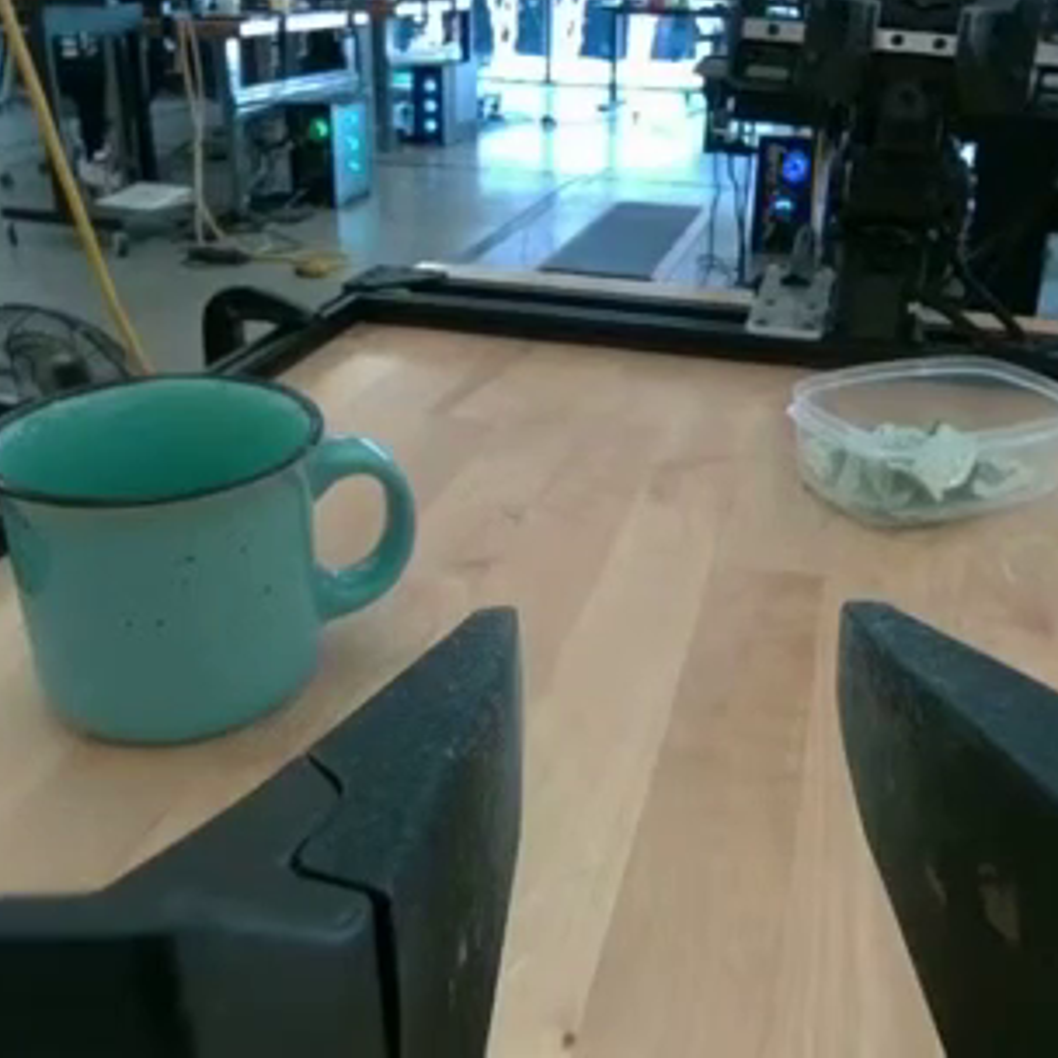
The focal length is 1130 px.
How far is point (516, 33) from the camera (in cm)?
464.6
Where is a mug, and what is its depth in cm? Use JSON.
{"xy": [186, 513], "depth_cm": 33.9}
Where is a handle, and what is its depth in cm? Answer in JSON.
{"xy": [346, 589], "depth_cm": 42.4}
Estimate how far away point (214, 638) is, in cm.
36.4
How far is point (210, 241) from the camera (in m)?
4.086
